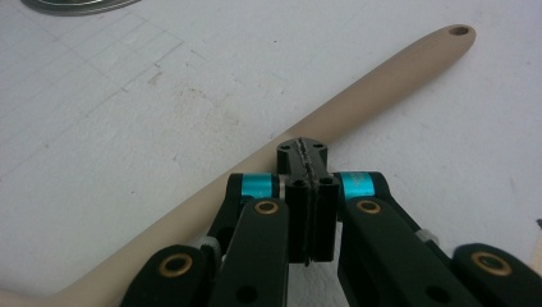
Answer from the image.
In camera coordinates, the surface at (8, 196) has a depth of 12.8 cm.
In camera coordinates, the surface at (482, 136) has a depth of 12.5 cm.
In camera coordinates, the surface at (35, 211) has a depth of 12.3 cm.
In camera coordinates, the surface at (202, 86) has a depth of 15.4 cm.
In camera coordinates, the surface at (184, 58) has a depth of 16.7 cm.
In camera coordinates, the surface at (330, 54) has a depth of 15.9 cm.
